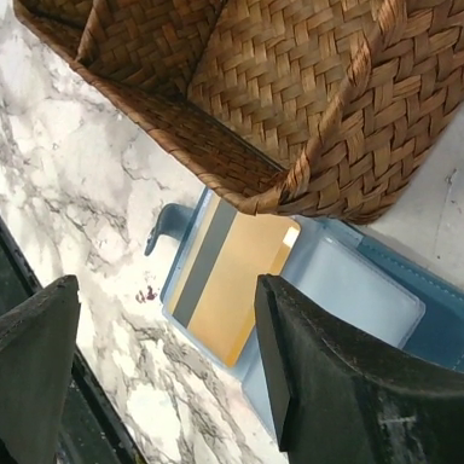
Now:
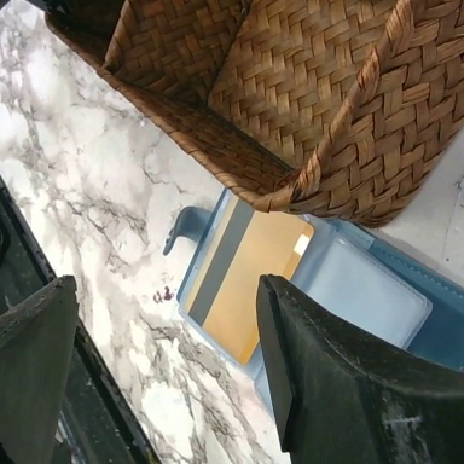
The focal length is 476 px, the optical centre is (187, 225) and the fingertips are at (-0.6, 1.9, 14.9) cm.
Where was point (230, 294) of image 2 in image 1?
[214, 294]
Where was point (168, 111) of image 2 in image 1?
[146, 106]
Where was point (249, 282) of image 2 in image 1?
[235, 282]
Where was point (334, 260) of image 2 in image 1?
[321, 259]
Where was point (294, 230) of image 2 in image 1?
[279, 228]
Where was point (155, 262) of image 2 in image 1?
[137, 261]
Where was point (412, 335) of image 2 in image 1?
[407, 335]
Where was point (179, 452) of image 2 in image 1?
[167, 455]
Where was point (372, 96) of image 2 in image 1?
[363, 90]
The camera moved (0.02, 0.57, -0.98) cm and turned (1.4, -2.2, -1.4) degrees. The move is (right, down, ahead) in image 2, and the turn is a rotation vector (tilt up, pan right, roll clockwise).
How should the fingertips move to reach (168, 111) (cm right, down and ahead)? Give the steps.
In image 1: (146, 106)
Lens distortion: small
With the camera's turn undone = (146, 106) rotated by (-1.4, 2.2, 1.4) degrees = (167, 118)
Disparity in y = 118 - 111 = 7 px, too small to triangulate
Estimated depth ≈ 23.9 cm
Right of the camera = (x - centre x) * depth / focal length = (168 - 187) * 23.9 / 476 = -1.0 cm
Down from the camera = (y - centre y) * depth / focal length = (111 - 225) * 23.9 / 476 = -5.7 cm
From the fingertips = (right, down, depth) - fingertips = (-1.0, -5.7, 23.9) - (-0.6, 1.9, 14.9) = (-0.4, -7.6, 9.0) cm
Would the fingertips close on that exact spot? no
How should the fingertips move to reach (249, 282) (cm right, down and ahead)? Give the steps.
In image 1: (235, 282)
Lens distortion: small
With the camera's turn undone = (235, 282) rotated by (-1.4, 2.2, 1.4) degrees = (252, 296)
Disparity in y = 296 - 282 = 14 px
Pixels from centre = 296 - 225 = 71 px
Depth = (focal length * move down - pixels from centre * move ahead) / disparity = (476 * 0.57 - 71 * (-0.98)) / 14 = (271.32 - (-69.58)) / 14 = 340.9 / 14 = 24.3 cm
Right of the camera = (x - centre x) * depth / focal length = (249 - 187) * 24.3 / 476 = 3.2 cm
Down from the camera = (y - centre y) * depth / focal length = (282 - 225) * 24.3 / 476 = 2.9 cm
From the fingertips = (right, down, depth) - fingertips = (3.2, 2.9, 24.3) - (-0.6, 1.9, 14.9) = (3.8, 1.0, 9.4) cm
Would the fingertips close on that exact spot? no
